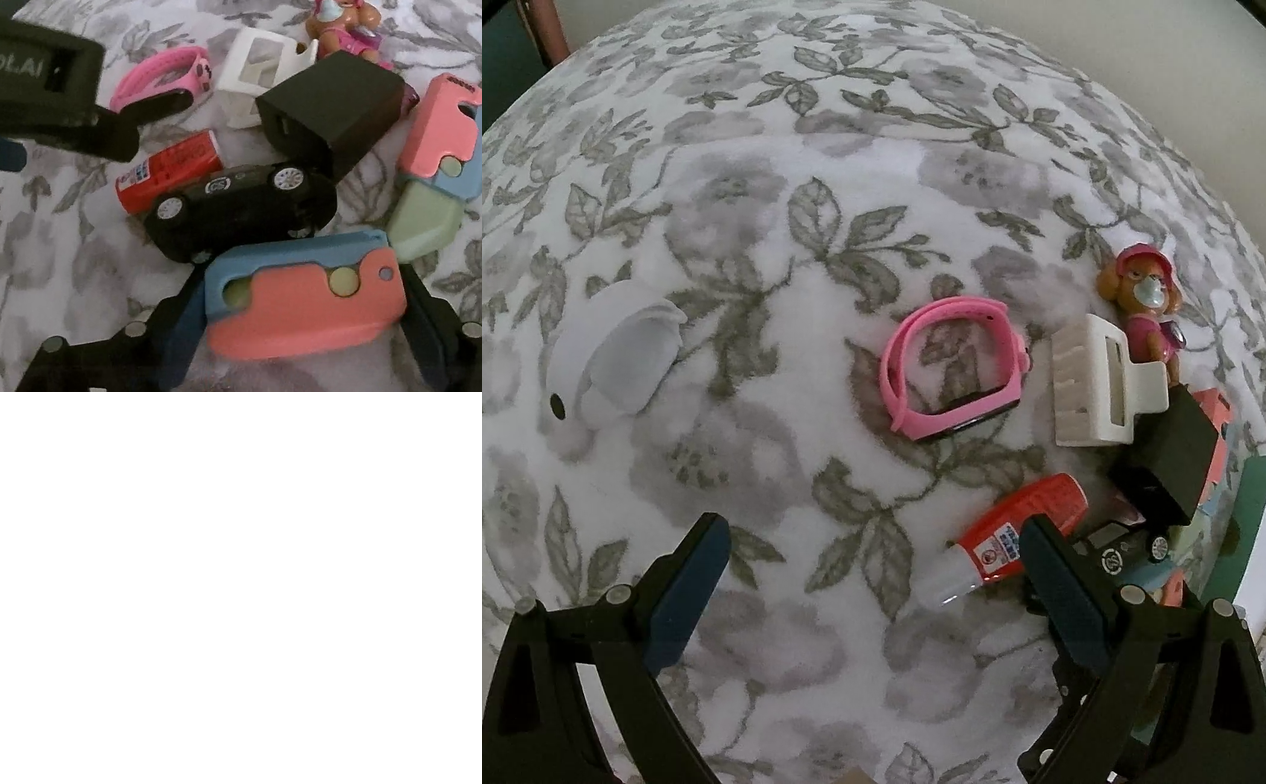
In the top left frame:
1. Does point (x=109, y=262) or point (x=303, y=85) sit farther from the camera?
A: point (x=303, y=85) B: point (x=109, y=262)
B: point (x=109, y=262)
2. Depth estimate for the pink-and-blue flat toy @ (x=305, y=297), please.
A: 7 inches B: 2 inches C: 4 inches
C: 4 inches
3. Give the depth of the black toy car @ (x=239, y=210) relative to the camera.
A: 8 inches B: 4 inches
B: 4 inches
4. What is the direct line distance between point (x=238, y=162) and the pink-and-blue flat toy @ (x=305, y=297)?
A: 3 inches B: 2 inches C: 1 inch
A: 3 inches
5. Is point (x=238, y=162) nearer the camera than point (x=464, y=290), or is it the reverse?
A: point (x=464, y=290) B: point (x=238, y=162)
A: point (x=464, y=290)
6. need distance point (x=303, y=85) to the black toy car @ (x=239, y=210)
2 inches.
